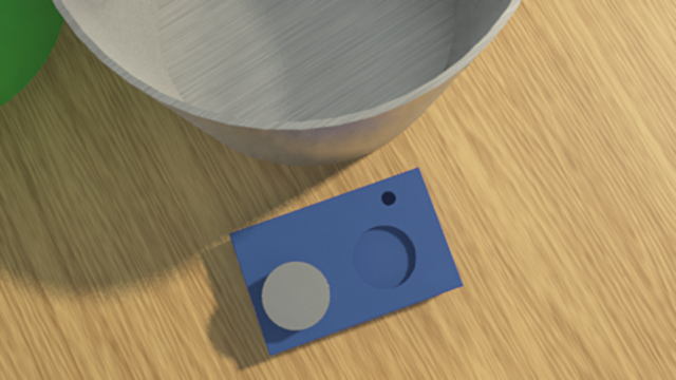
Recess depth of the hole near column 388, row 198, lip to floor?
0.3 inches.
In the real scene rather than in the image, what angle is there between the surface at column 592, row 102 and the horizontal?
0 deg.
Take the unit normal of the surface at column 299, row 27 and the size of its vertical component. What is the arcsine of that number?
90 deg.
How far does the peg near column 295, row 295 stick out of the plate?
0.6 inches.
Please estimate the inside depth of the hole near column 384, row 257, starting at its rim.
0.2 inches.
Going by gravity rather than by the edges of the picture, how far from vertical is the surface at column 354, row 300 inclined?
90 deg.
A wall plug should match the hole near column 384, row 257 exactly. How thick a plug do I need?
1.1 inches.
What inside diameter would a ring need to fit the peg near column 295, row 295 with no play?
1.1 inches.
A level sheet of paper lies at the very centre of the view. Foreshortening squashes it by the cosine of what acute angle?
8 deg.
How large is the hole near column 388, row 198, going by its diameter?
0.3 inches.
